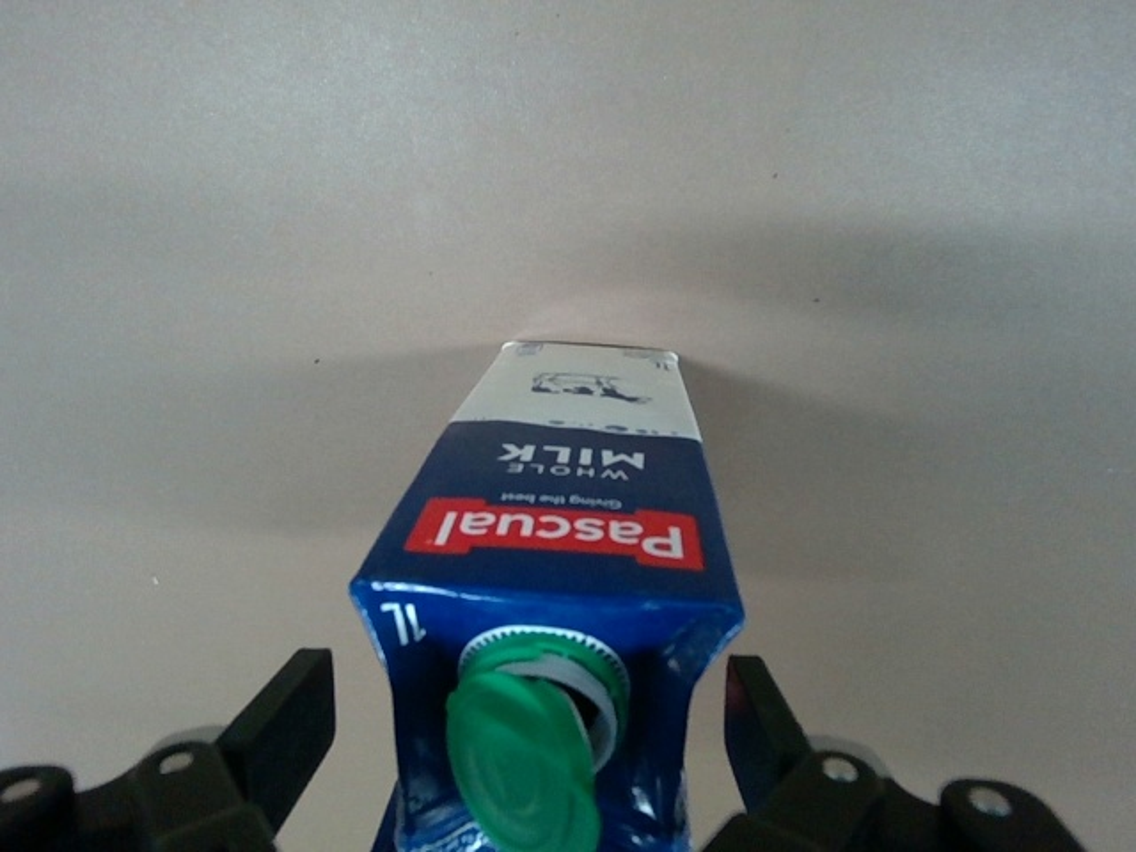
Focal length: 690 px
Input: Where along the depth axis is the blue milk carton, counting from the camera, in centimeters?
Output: 12.0 centimetres
